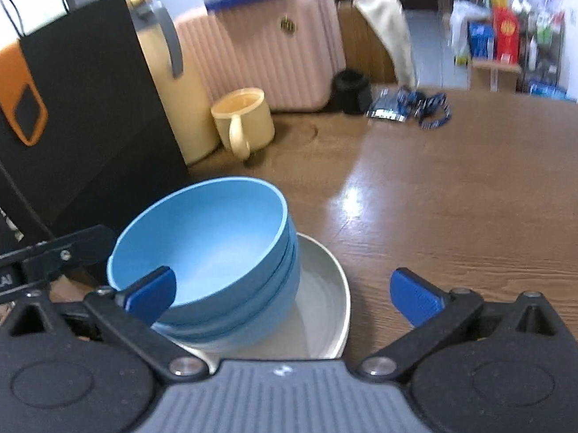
Checking: how far is the lanyard at [425, 108] from the black paper bag at [62, 122]?
roughly 0.540 m
How wide should I open the fingers to get around the yellow mug?
roughly 0.096 m
How far does the yellow mug lie from the point of view of this shot?
roughly 0.525 m
Which is further off, the black paper bag or the yellow jug?
the yellow jug
For my depth test, please say which of the plate and the pink suitcase is the farther object.
the pink suitcase
